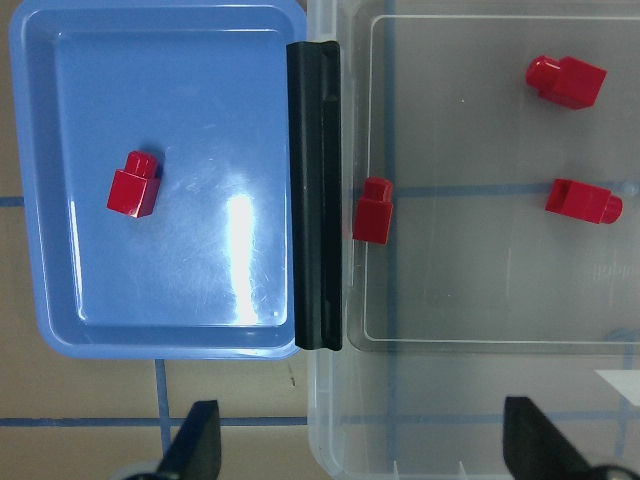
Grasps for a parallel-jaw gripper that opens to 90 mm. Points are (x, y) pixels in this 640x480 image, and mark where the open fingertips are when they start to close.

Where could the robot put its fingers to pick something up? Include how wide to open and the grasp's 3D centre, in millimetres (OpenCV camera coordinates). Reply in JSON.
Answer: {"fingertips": [[116, 213], [164, 150]], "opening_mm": 77, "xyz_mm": [-172, -56, 437]}

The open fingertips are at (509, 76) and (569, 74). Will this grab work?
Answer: No

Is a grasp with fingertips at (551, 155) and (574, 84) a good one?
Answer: No

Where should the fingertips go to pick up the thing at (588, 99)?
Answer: [[543, 112], [566, 52]]

